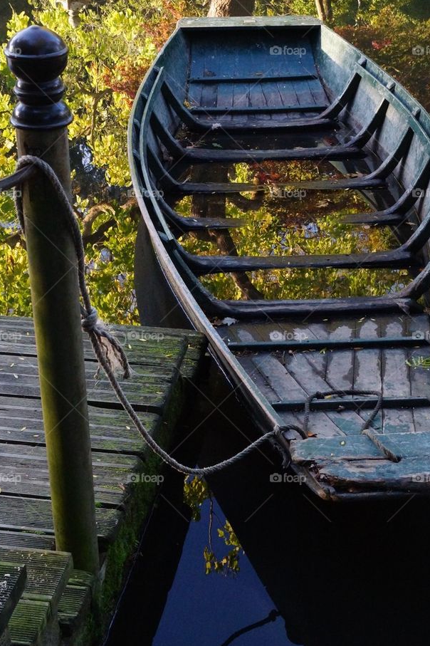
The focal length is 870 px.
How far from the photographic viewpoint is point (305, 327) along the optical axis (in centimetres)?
491

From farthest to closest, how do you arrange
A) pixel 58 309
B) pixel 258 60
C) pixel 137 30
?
1. pixel 137 30
2. pixel 258 60
3. pixel 58 309

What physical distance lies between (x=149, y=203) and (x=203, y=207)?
1925mm

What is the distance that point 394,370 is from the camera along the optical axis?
177 inches

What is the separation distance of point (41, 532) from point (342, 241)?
12.6 ft

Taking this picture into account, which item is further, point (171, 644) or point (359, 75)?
point (359, 75)

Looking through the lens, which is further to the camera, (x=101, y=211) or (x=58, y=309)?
(x=101, y=211)

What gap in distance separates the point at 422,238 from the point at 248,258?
112cm

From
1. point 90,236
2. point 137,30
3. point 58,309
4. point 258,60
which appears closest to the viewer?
point 58,309

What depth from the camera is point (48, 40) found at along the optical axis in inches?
90.9

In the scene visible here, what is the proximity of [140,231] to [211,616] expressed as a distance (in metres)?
3.76

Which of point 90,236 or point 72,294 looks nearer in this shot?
point 72,294

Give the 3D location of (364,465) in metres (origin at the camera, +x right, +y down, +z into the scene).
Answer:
(0.55, 0.52, 3.21)

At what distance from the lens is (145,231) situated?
6.81m

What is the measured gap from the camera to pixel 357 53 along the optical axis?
772cm

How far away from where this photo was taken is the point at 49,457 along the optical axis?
2.92m

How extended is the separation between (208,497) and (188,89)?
499 centimetres

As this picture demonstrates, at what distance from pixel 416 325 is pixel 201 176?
137 inches

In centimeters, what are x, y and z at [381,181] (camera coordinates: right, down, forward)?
(126, -107, 654)

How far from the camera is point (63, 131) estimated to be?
8.11ft

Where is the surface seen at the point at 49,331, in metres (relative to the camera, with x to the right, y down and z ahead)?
(-0.51, 0.03, 2.69)

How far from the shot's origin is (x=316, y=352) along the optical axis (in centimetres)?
466

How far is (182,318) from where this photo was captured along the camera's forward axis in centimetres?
572
